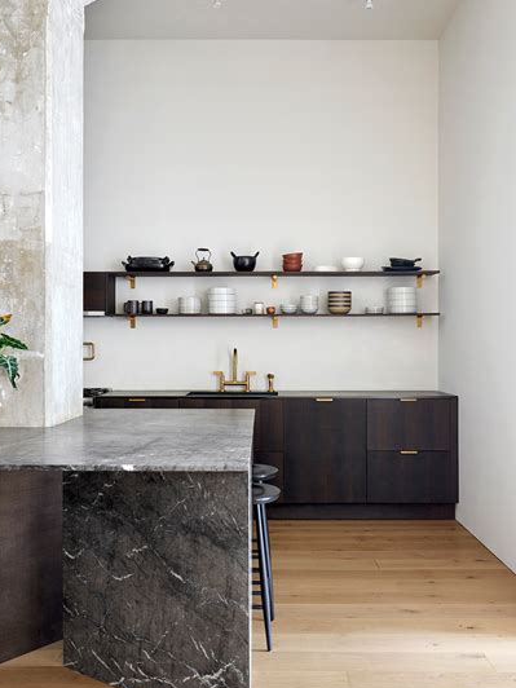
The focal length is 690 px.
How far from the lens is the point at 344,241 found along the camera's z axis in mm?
5192

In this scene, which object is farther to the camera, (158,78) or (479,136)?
(158,78)

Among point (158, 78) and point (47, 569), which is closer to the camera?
point (47, 569)

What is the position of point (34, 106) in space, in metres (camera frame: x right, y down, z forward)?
(-0.96, -1.01, 2.91)

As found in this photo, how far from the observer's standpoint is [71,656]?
2.56 meters

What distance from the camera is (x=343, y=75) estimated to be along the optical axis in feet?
17.0

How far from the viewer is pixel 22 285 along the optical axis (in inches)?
115

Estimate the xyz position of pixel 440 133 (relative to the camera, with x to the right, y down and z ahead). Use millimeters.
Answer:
(1373, -1582, 5107)

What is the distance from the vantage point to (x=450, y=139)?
15.8 ft

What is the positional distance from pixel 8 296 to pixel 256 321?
251cm

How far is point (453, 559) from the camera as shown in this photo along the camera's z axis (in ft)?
12.7

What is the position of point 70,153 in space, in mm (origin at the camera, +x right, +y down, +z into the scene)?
(-879, -895, 3202)

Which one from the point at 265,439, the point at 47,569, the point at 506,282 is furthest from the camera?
the point at 265,439

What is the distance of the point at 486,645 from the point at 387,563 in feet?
3.41

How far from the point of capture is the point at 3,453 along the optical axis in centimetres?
225

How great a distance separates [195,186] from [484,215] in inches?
86.2

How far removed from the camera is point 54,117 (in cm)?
299

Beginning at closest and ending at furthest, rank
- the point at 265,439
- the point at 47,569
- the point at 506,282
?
1. the point at 47,569
2. the point at 506,282
3. the point at 265,439

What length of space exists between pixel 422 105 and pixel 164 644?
4.31 m

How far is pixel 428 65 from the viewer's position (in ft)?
17.0

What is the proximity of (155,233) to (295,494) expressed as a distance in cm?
220

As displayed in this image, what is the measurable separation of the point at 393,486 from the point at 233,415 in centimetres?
188

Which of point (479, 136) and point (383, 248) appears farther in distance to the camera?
point (383, 248)
